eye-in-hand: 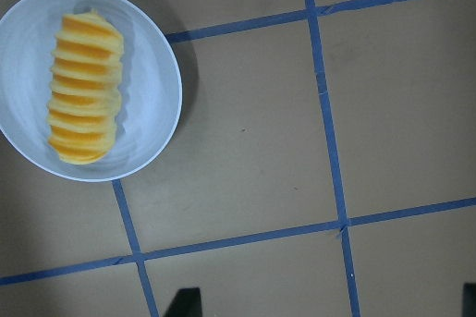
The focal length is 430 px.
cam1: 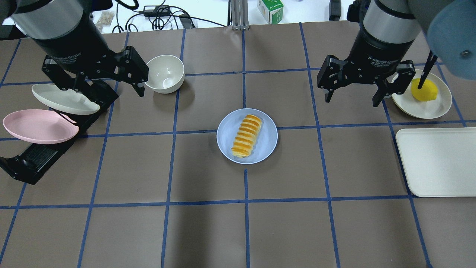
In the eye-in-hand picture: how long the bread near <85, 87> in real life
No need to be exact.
16 cm.
